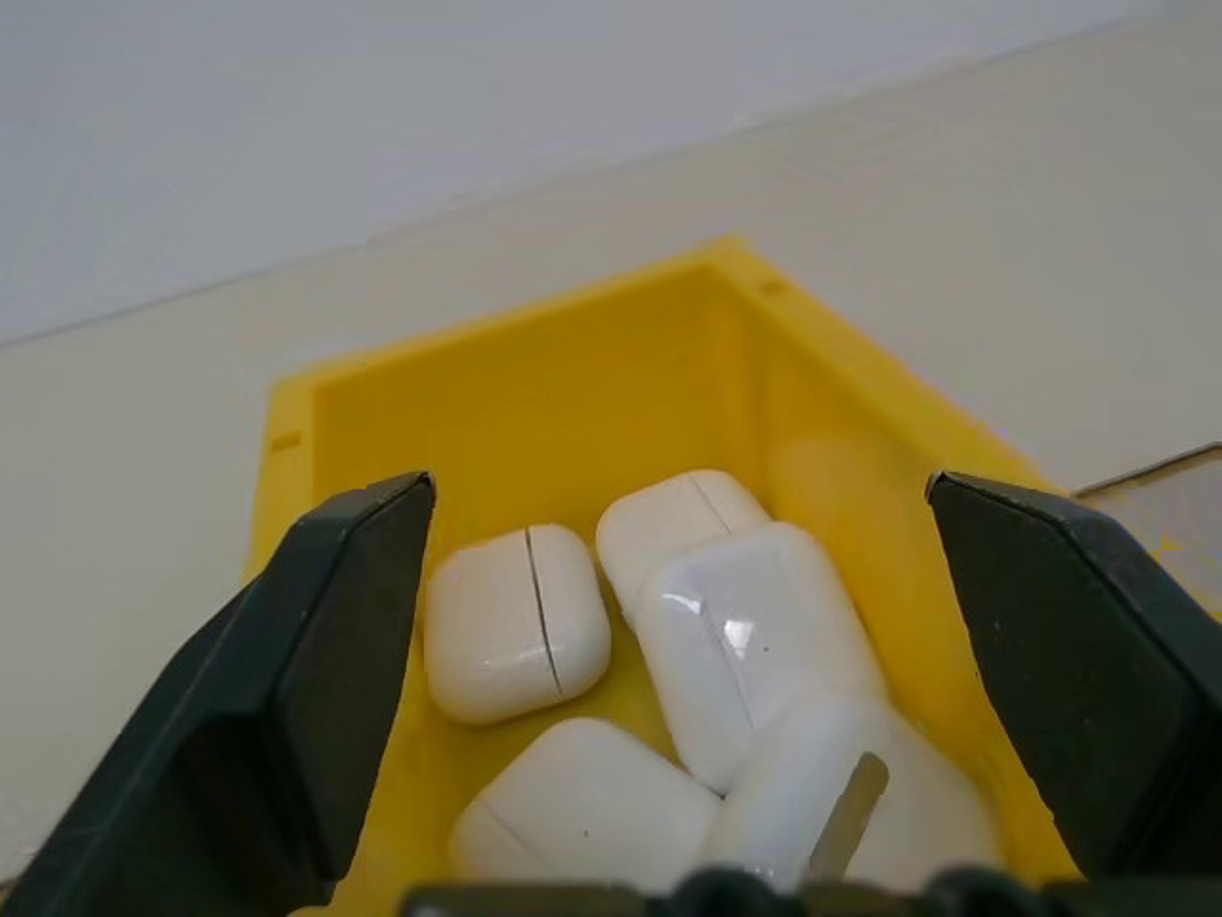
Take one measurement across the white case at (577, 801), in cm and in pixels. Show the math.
Physical span: about 4.4 cm
Edge pixels: (479, 795), (715, 811)
Apparent span = sqrt((715 - 479)^2 + (811 - 795)^2) = 237 px
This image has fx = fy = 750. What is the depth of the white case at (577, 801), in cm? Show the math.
Distance from the camera = focal length * physical span / apparent span = 750 * 4.4 / 237 = 13.9 cm
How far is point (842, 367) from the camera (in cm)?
13.4
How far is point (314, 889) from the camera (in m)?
0.07
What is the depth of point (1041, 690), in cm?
7.7
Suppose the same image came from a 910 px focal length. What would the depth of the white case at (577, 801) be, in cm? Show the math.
Distance from the camera = focal length * physical span / apparent span = 910 * 4.4 / 237 = 16.9 cm
